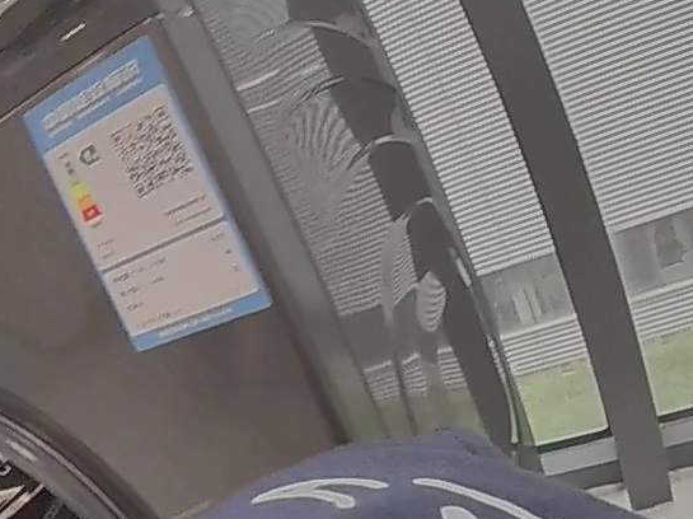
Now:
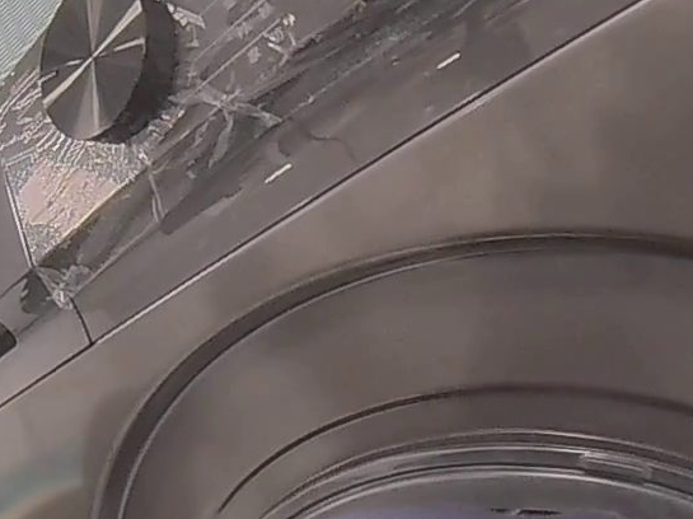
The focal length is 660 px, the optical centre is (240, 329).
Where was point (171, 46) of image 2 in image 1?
out of view
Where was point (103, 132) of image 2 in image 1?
out of view
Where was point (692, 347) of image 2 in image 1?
out of view
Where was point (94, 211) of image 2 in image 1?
out of view
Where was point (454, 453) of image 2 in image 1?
out of view
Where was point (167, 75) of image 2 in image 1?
out of view
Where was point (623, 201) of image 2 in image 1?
out of view
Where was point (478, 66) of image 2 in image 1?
out of view
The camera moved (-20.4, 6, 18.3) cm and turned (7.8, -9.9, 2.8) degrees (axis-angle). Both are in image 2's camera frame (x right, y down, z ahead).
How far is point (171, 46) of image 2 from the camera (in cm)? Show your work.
Match in image 1: out of view, so can't triangulate
Estimated depth: about 20.7 cm
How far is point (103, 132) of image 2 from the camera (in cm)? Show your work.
Match in image 1: out of view, so can't triangulate
Estimated depth: about 21.8 cm
